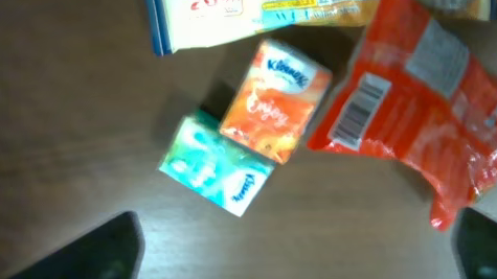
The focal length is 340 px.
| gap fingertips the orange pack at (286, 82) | 144 millimetres |
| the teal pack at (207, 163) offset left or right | left: 68 millimetres |
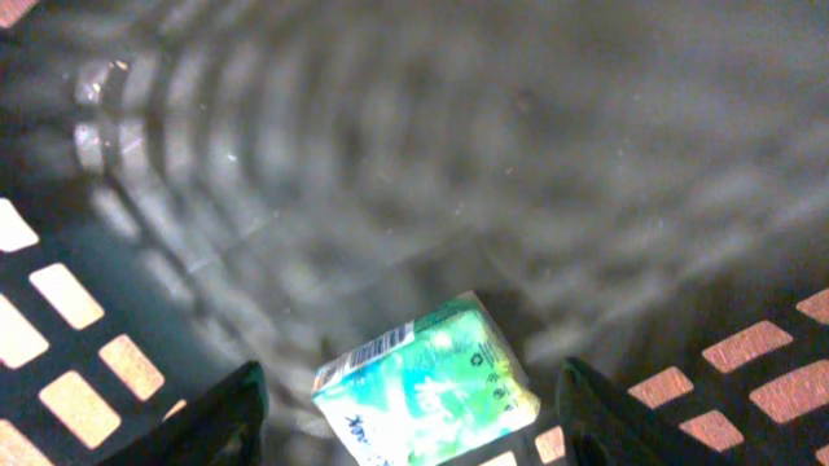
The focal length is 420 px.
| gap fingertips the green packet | 68 millimetres |
